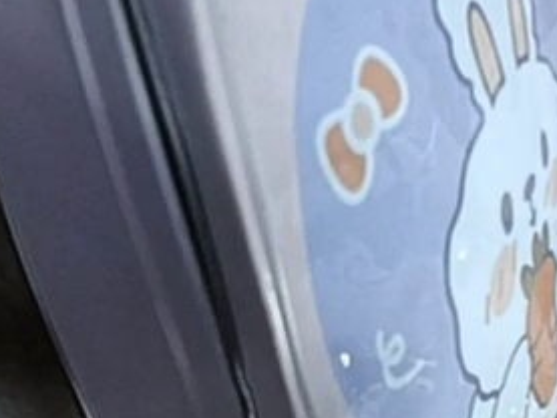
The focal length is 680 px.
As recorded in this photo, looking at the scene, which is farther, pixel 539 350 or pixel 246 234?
pixel 539 350

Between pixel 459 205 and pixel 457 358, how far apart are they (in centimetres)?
3.0

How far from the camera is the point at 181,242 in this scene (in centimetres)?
9.1

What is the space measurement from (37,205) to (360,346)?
6.1cm

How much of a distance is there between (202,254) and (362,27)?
42 millimetres

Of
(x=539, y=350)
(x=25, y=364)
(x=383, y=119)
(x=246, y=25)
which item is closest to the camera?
(x=246, y=25)

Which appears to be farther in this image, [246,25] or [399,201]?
[399,201]

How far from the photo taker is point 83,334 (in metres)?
0.12

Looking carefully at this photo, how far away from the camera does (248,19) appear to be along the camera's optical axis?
83 millimetres

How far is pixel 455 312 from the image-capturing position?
0.13 metres

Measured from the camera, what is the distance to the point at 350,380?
101mm

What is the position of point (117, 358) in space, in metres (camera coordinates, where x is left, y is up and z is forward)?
(0.029, -0.027, 0.117)

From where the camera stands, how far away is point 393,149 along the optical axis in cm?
10.8

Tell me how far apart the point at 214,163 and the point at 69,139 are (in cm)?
3.0

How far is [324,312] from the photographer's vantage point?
0.315ft

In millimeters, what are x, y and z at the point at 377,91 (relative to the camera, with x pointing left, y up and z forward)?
(-15, 18, 103)

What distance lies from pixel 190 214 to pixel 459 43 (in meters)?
0.07

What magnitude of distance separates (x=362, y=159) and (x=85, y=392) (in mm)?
77

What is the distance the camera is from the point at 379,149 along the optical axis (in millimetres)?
105

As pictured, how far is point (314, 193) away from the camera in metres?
0.09

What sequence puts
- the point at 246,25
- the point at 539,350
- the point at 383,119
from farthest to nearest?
the point at 539,350
the point at 383,119
the point at 246,25

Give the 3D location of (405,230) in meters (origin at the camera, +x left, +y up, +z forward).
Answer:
(-0.021, -0.004, 0.111)

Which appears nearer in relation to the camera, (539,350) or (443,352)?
(443,352)
